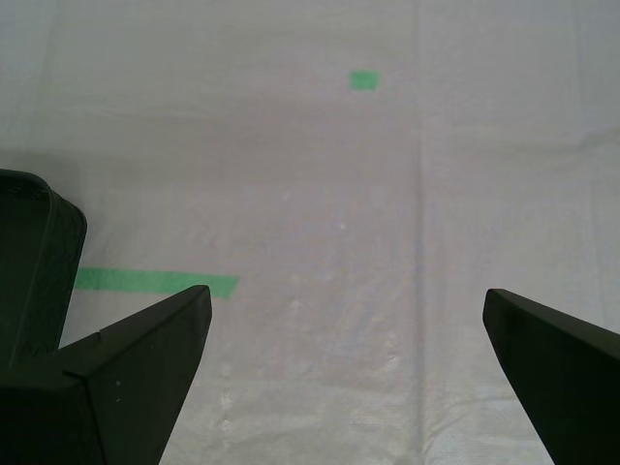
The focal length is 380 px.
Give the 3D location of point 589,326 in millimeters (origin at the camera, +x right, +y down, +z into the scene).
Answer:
(58, 20, 79)

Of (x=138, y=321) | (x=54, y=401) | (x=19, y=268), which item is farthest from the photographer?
(x=19, y=268)

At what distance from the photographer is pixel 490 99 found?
0.371 m

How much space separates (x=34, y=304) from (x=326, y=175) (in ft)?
0.820

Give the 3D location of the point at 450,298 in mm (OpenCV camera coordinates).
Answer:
(119, 57, 330)

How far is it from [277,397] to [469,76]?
35.5 cm

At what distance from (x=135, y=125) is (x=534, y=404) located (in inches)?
14.63

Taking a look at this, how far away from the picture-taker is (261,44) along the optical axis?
373 mm

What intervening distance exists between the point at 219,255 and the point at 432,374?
21.1 cm

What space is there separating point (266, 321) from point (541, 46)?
39.3 cm

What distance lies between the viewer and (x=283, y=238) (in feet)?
1.095

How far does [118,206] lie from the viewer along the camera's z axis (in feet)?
1.092

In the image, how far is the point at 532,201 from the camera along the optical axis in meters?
0.352

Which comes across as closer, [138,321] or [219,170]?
[138,321]

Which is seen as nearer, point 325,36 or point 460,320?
point 460,320

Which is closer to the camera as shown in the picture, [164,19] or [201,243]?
[201,243]

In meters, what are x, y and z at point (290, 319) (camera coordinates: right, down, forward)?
(-0.023, 0.073, 0.320)

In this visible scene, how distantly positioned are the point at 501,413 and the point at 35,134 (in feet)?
1.598

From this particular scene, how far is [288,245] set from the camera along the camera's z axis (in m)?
0.333

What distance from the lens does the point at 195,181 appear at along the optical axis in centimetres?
34.1

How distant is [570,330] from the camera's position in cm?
7.6

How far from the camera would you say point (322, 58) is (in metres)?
0.373

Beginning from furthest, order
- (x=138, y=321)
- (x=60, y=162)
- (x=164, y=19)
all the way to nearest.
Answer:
(x=164, y=19) > (x=60, y=162) > (x=138, y=321)
